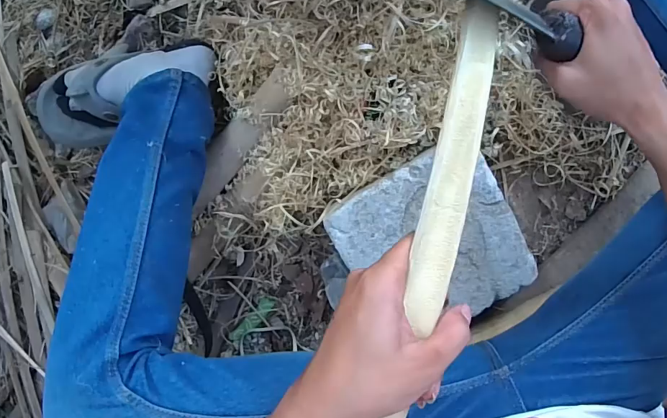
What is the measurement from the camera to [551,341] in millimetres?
360

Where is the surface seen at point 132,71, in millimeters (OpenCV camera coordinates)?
(-251, -171, 493)

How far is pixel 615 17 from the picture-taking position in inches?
9.40

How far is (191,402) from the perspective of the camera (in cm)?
33.2

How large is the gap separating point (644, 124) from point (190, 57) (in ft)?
1.607

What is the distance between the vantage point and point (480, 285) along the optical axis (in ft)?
1.609

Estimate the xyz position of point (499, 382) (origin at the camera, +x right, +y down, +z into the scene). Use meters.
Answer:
(0.151, 0.159, 0.364)

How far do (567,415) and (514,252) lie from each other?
8.42 inches

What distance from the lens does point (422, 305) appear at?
0.263 metres

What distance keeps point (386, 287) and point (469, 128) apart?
11.1 centimetres

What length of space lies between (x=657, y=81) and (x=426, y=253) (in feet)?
0.709

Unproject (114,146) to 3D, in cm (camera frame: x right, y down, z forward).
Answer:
(-24.0, -6.8, 44.1)

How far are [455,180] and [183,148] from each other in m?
0.317

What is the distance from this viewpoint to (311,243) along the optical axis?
1.925ft

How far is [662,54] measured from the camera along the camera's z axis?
37.3 centimetres

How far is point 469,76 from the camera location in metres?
0.262

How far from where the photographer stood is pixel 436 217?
0.861 feet

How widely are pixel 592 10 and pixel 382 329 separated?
254mm
